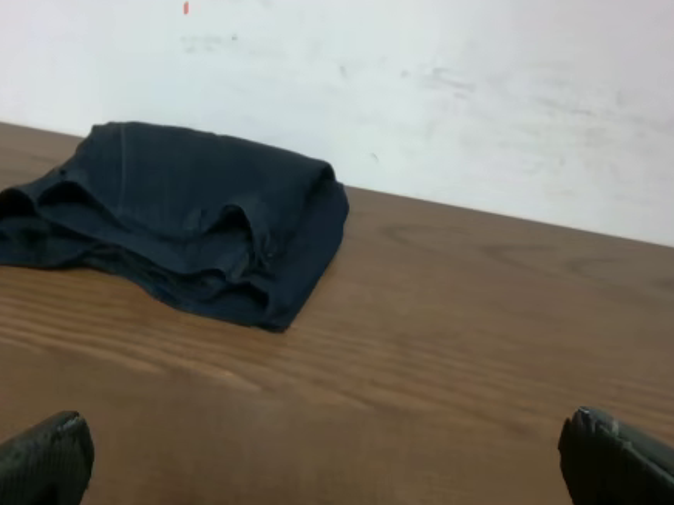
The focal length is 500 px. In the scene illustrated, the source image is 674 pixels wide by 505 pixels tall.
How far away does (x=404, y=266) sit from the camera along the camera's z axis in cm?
48.8

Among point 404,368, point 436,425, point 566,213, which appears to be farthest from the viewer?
point 566,213

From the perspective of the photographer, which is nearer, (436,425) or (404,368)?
(436,425)

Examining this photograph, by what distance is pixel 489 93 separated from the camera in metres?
0.566

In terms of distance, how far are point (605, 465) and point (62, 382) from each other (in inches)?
11.94

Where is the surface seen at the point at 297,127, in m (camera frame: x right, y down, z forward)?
(-0.047, -0.148, 0.597)

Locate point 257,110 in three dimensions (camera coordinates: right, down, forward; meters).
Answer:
(-0.093, -0.167, 0.589)

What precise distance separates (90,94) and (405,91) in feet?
1.217

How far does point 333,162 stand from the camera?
2.022 ft

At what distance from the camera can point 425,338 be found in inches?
15.62

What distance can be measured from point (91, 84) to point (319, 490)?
53.3 cm

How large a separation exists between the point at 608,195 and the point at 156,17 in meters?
0.566

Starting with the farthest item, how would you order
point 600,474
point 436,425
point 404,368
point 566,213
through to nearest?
point 566,213 → point 404,368 → point 436,425 → point 600,474

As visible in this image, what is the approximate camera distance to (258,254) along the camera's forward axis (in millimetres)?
385

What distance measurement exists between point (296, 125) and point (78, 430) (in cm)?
53.8

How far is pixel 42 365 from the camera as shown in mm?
306

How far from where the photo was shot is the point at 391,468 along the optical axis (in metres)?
0.288

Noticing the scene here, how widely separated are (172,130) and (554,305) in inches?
16.08

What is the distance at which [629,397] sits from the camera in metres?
0.380

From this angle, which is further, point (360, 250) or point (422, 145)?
point (422, 145)

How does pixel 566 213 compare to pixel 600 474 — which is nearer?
pixel 600 474

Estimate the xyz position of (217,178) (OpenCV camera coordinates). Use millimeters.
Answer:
(-104, -65, 436)

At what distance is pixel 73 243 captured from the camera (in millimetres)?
383
